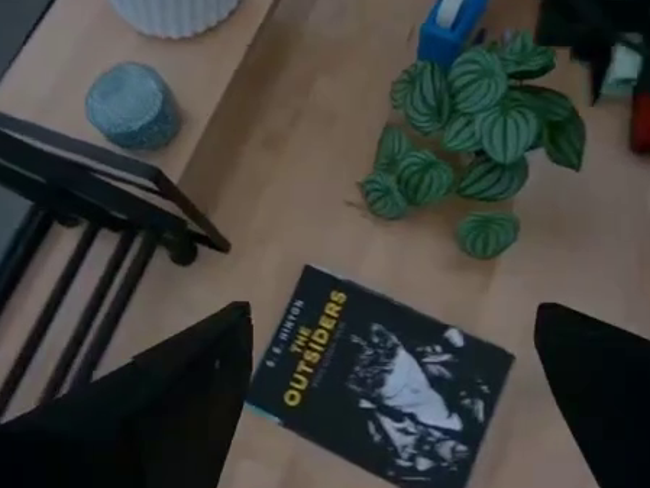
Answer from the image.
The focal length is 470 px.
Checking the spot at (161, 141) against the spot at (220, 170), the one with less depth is the spot at (161, 141).
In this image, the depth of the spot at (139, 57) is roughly 41.1 cm.
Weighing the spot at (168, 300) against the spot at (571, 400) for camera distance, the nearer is the spot at (571, 400).
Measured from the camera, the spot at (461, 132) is 40.9 cm away.
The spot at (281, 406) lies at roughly 43.3 cm from the camera.
